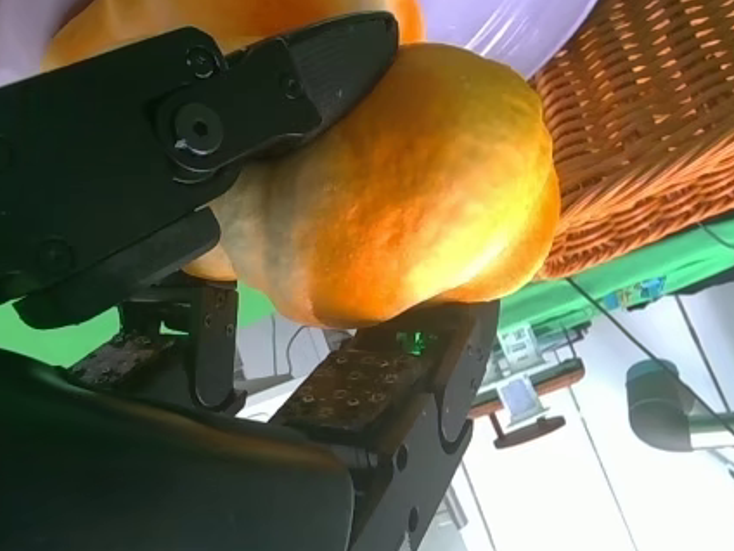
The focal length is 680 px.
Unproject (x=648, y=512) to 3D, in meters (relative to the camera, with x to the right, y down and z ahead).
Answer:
(0.764, 0.643, 1.823)

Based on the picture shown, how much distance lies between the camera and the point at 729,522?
1.732 m

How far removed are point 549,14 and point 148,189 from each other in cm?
18.2

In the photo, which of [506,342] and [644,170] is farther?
[506,342]

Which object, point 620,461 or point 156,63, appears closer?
point 156,63

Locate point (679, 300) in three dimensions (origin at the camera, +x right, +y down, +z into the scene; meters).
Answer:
(0.833, 0.067, 1.803)

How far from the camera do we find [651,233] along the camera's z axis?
0.356 metres

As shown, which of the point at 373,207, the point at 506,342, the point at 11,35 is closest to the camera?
the point at 373,207

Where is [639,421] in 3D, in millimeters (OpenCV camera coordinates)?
(569, 306, 1407)

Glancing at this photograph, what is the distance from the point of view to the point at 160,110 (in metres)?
0.077

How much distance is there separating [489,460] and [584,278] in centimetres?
117.5

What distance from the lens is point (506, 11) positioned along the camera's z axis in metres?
0.227

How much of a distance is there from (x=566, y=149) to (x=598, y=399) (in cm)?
179.3

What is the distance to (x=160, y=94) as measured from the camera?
0.256 feet

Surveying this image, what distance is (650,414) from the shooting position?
1399mm

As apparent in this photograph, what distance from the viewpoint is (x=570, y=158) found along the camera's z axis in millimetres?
233

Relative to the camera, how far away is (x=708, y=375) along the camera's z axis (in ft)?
5.799

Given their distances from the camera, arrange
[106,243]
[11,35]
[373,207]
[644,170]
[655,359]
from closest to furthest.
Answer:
[106,243]
[373,207]
[11,35]
[644,170]
[655,359]

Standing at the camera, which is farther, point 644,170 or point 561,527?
point 561,527

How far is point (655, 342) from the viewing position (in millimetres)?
1827

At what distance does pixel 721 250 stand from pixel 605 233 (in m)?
0.607

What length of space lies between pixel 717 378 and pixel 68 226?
76.60 inches

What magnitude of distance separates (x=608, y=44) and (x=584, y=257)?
13.1cm
